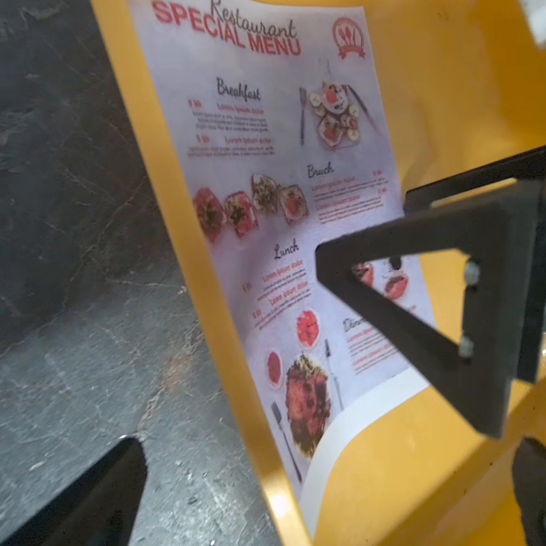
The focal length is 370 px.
Up or down in the image to point at the yellow tray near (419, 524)? Down
Up or down in the image to point at the menu? Up
How much approach distance remains between the fingertips and the yellow tray? Around 6.4cm
Would you say the menu is left or right of the gripper? Left
Estimate how far the yellow tray sits to the left or right of the gripper tips. Right 5.5cm
